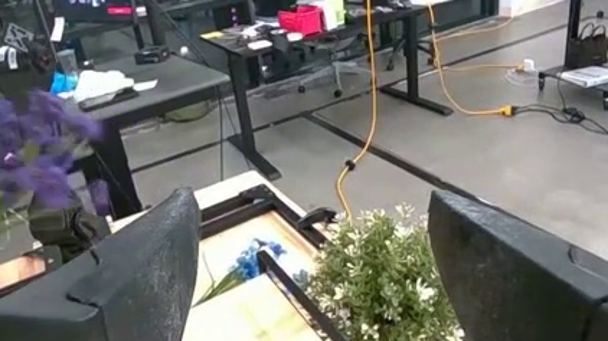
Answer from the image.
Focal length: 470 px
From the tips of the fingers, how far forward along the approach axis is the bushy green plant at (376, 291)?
28.2 cm from the fingertips.
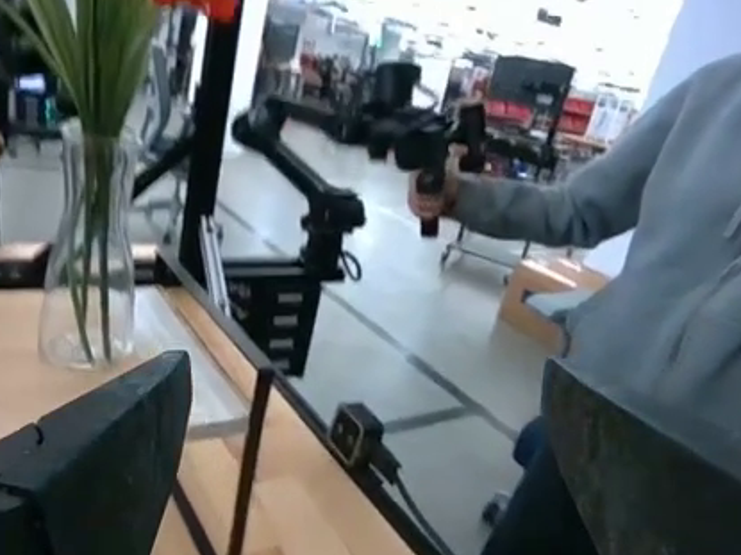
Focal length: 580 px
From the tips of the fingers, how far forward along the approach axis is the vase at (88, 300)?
23.4 cm from the fingertips.
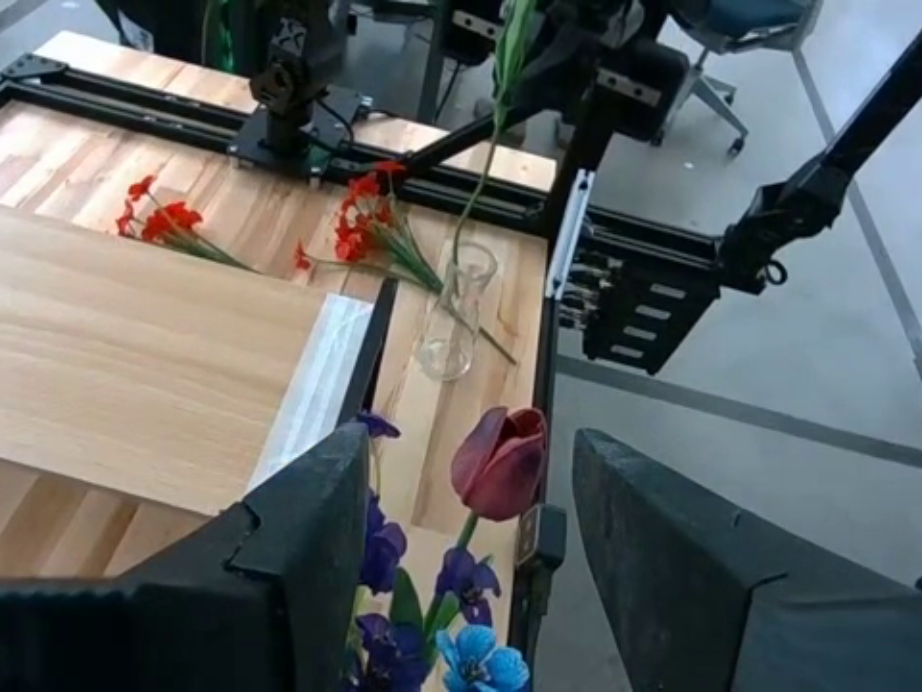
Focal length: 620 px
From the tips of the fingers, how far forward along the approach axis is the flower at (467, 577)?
10.4 cm from the fingertips.
